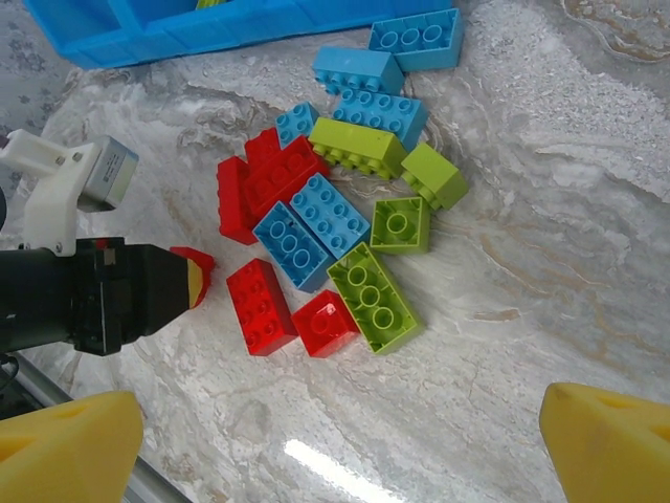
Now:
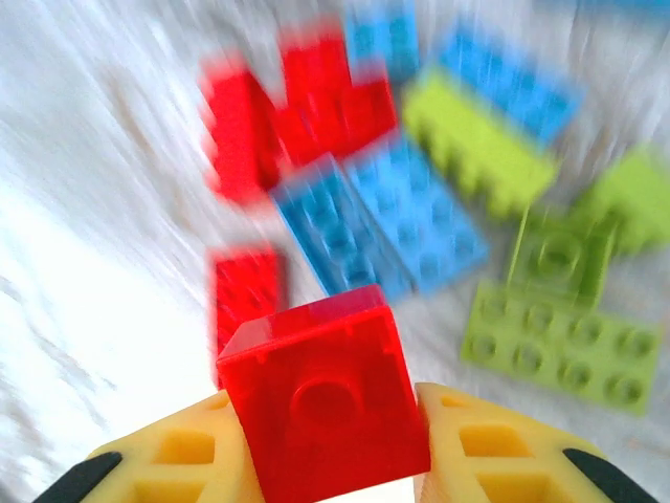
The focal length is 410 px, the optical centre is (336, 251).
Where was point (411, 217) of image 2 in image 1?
[325, 217]
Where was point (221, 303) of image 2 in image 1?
[237, 299]
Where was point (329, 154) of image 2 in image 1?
[279, 197]
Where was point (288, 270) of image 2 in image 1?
[273, 273]
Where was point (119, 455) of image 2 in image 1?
on the gripper
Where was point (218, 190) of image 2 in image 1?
[222, 235]
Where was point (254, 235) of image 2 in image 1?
[253, 259]
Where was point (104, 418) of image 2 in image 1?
[186, 396]
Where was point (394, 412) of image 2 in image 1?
on the gripper
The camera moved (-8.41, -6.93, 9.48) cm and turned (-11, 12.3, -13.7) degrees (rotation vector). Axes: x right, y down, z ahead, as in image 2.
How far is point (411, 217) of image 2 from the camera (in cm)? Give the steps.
Match in image 1: (325, 217)
Lens distortion: small
With the camera's turn undone = (325, 217) rotated by (11, -12.3, 13.7) degrees = (252, 121)
Parallax in x = 252 - 411 = -159 px
Pixels from centre = 252 - 336 = -84 px
Depth = (focal length · move right - pixels from centre · move ahead) / parallax = (410 · (-8.41) - (-84) · 9.48) / (-159) = (-3448.1 - (-796.32)) / (-159) = -2651.78 / (-159) = 16.7 cm
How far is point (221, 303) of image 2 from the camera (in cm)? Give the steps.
Match in image 1: (237, 299)
Lens distortion: small
With the camera's turn undone = (237, 299) rotated by (11, -12.3, 13.7) degrees = (138, 183)
Parallax in y = 183 - 303 = -120 px
Pixels from centre = 183 - 251 = -68 px
Depth = (focal length · move down - pixels from centre · move ahead) / parallax = (410 · (-6.93) - (-68) · 9.48) / (-120) = (-2841.3 - (-644.64)) / (-120) = -2196.66 / (-120) = 18.3 cm
